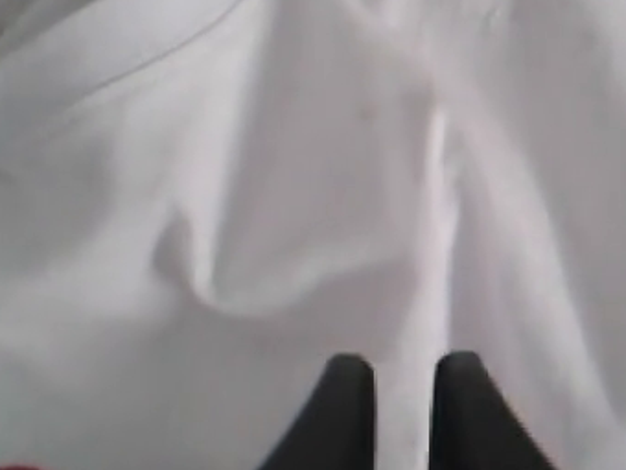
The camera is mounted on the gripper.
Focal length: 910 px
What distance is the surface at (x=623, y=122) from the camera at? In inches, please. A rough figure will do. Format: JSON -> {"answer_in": 8}
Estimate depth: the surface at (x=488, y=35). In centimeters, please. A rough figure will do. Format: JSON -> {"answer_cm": 21}
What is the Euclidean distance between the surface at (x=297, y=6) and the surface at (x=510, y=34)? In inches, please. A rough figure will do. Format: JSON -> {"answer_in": 2}
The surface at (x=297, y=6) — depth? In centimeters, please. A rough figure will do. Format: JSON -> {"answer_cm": 21}
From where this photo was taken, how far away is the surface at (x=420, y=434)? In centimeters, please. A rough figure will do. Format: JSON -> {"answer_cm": 19}
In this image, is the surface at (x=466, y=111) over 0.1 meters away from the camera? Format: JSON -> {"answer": true}
